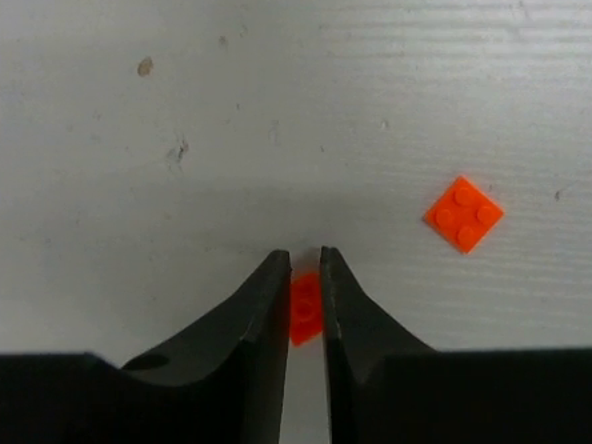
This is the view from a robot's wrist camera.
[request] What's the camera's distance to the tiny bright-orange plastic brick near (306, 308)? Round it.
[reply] 16 centimeters.
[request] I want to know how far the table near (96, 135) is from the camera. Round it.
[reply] 16 centimeters.
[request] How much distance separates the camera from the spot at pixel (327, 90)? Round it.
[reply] 15 centimeters.
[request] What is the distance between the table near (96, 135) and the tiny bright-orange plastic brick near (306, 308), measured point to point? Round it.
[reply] 8 centimeters.
